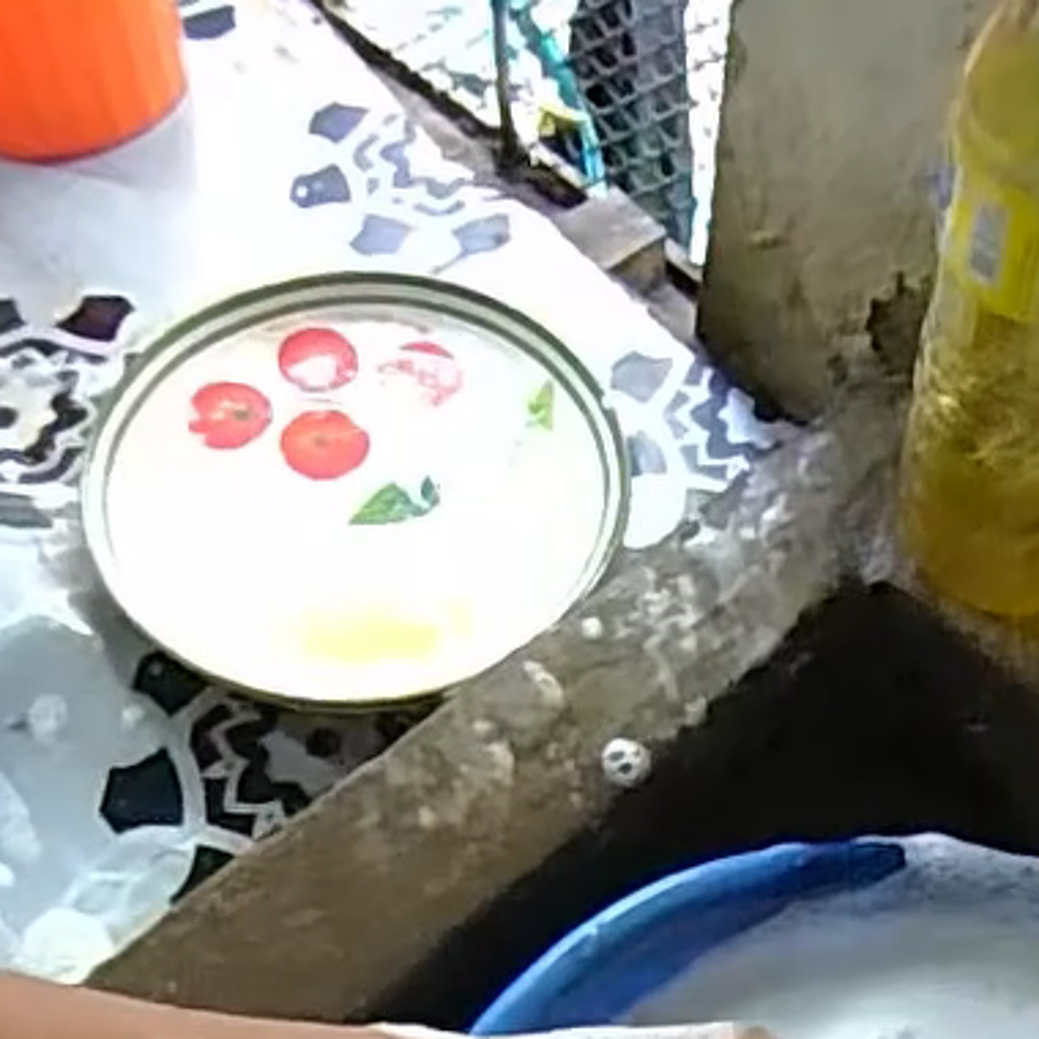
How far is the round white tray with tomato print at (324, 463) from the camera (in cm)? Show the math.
Edge pixels: (79, 488), (632, 488)
True size ≈ 23.3 cm
Size in pixels = 632 − 79 = 553 px
Focal length ≈ 1520 px
Depth = focal length × true size / size in pixels = 1520 × 23.3 / 553 = 64.0 cm
